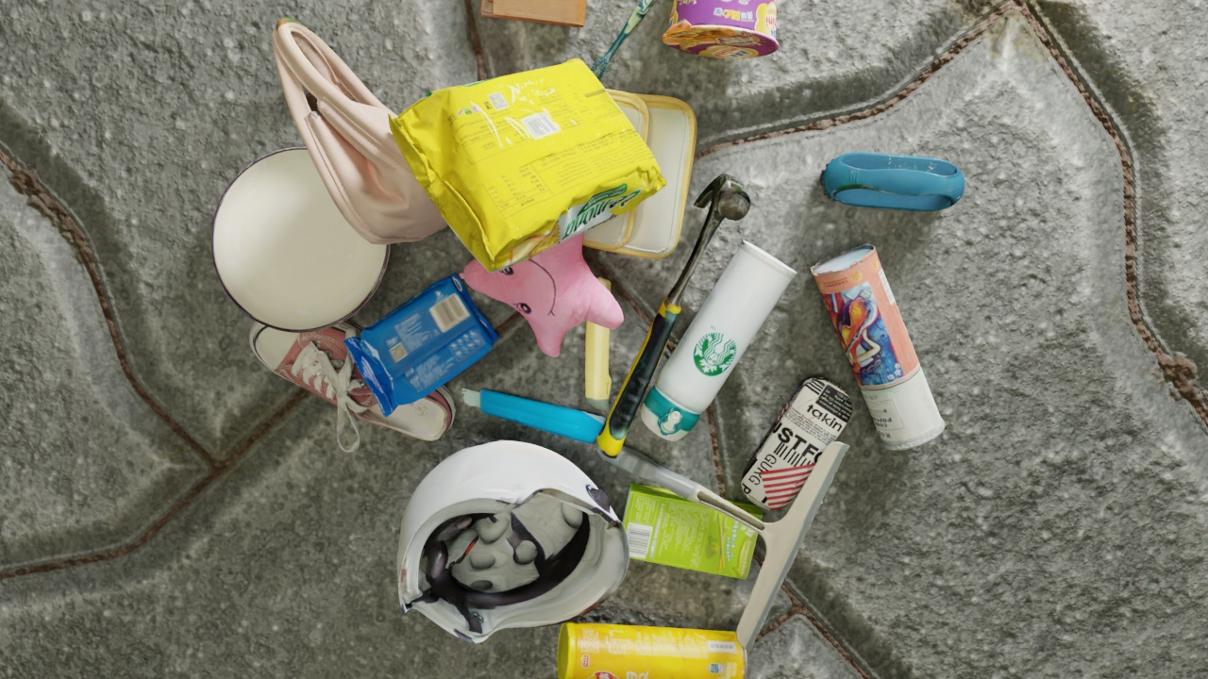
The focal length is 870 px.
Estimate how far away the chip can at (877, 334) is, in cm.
92.3
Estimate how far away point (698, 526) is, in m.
0.994
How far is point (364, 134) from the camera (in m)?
0.778
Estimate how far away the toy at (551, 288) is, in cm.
90.6
